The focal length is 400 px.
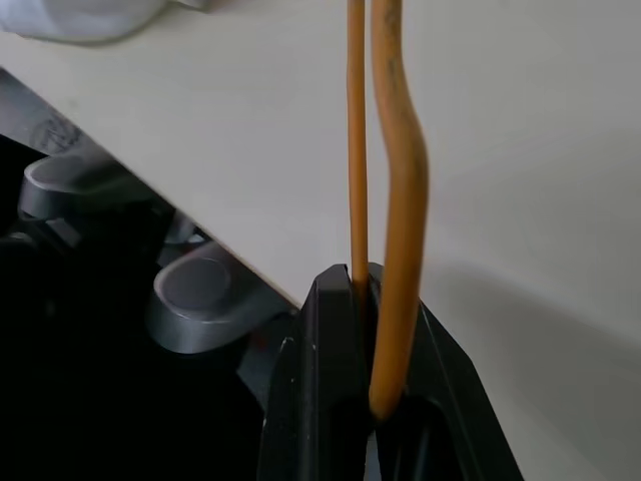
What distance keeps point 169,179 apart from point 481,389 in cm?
17.3

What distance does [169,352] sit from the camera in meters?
0.30

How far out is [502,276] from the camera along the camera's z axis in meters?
0.12

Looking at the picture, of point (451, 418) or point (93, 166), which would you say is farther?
point (93, 166)

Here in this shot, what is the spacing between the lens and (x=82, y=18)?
22.7 cm

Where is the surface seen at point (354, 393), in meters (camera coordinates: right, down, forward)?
(0.005, 0.022, 0.056)

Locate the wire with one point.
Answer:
(398, 201)

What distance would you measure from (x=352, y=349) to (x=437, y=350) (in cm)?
1.4

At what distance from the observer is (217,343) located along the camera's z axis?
0.31 meters

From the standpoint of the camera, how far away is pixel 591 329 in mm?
111

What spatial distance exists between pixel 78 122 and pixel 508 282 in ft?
0.80

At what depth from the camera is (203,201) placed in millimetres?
182

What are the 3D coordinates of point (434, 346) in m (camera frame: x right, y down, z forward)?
(0.019, 0.018, 0.066)

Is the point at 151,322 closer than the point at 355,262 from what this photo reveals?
No

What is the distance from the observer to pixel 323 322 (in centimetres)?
6.8

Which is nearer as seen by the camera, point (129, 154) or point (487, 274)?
point (487, 274)

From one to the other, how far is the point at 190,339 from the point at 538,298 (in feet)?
0.83

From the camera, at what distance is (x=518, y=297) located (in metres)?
0.12
